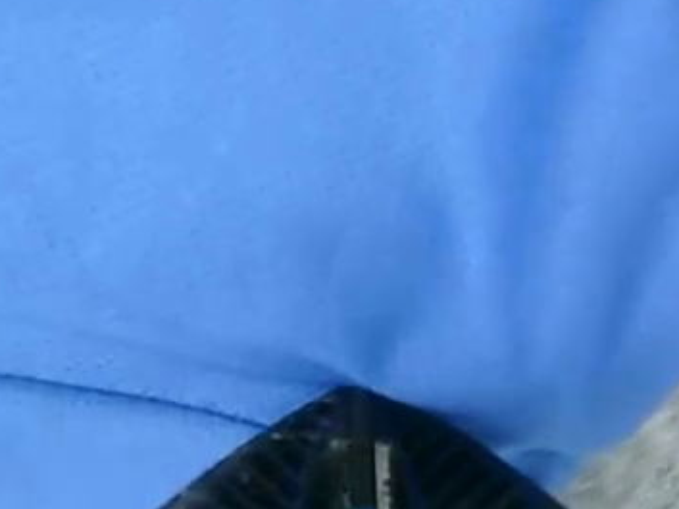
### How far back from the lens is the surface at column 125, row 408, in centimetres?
Roughly 12.6 cm.

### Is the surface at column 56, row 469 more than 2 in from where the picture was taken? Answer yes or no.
Yes.

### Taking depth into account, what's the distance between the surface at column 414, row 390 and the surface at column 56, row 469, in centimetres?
Roughly 5.2 cm.

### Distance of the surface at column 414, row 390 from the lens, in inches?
Roughly 4.8 in.

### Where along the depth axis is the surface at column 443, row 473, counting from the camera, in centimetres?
Roughly 10.8 cm.

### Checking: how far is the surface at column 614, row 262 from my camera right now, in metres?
Roughly 0.112 m.

